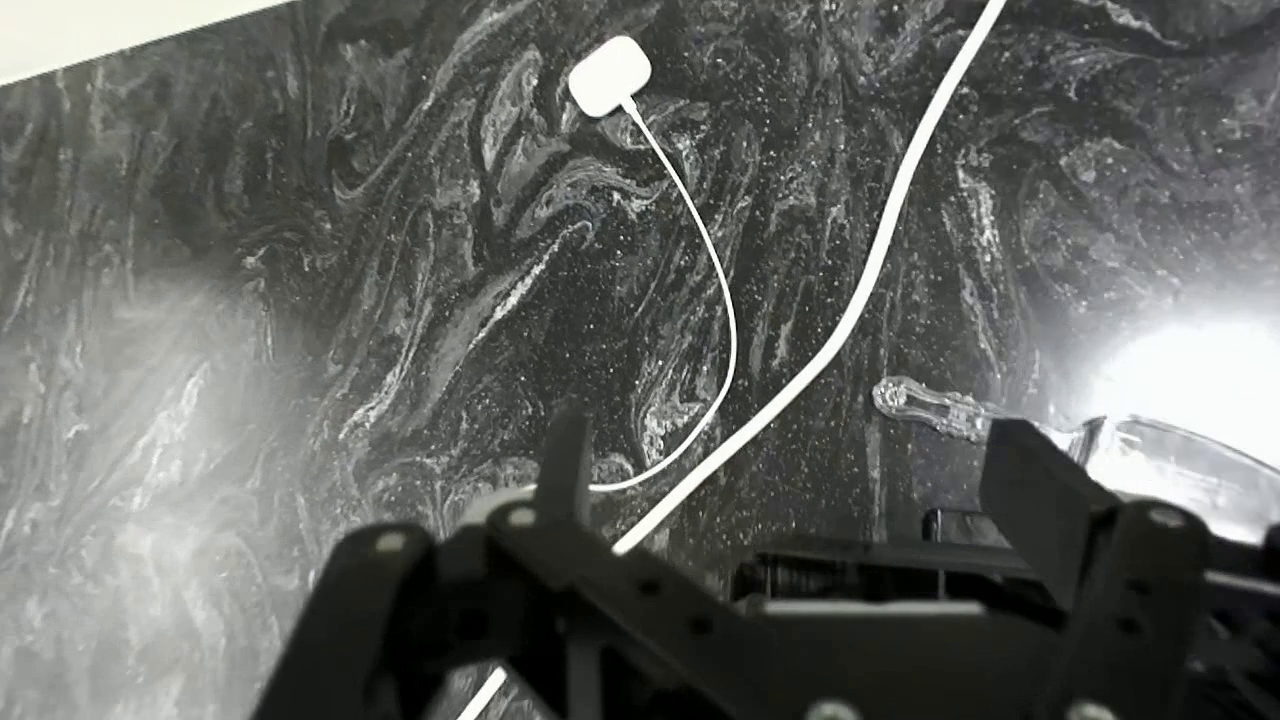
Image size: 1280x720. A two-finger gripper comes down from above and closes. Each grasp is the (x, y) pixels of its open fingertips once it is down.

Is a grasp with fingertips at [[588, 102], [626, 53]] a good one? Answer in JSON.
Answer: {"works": false, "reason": "too_narrow"}

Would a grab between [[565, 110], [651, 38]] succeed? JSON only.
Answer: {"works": true}

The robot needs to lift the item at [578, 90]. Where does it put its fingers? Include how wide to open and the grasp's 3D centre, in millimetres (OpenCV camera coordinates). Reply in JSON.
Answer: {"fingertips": [[573, 119], [659, 51]], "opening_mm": 80, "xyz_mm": [-22, -206, 547]}

